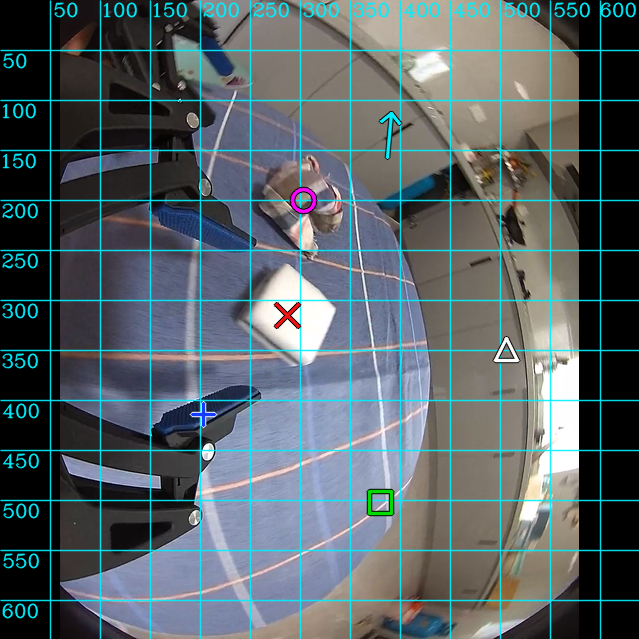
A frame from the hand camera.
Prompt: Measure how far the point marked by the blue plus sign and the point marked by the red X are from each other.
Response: 10.0 centimeters

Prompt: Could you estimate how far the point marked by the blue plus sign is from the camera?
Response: 7.7 centimeters

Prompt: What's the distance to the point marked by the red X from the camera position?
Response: 16.8 centimeters

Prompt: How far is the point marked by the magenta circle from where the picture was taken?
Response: 18.7 centimeters

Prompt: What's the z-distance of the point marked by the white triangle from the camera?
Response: 114.8 centimeters

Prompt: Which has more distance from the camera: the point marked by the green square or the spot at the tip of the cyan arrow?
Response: The spot at the tip of the cyan arrow

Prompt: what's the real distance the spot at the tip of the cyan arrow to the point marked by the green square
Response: 118.5 centimeters

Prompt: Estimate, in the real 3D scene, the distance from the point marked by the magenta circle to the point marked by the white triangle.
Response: 152.2 centimeters

